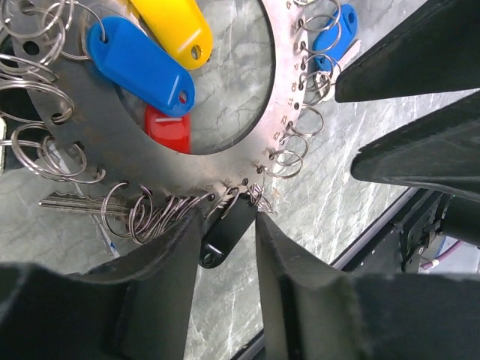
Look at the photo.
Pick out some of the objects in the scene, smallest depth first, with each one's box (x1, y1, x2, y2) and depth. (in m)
- silver key ring: [0, 53, 58, 82], 0.093 m
- silver key ring: [0, 80, 74, 124], 0.098 m
- blue key tag: [87, 16, 195, 117], 0.105 m
- metal ring plate: [29, 0, 308, 196], 0.115 m
- silver key: [39, 191, 130, 217], 0.116 m
- yellow key tag: [130, 0, 213, 70], 0.117 m
- silver key ring: [100, 182, 130, 238], 0.122 m
- red key tag: [145, 105, 190, 154], 0.132 m
- silver key ring: [298, 0, 341, 33], 0.168 m
- blue key tag: [313, 4, 358, 71], 0.186 m

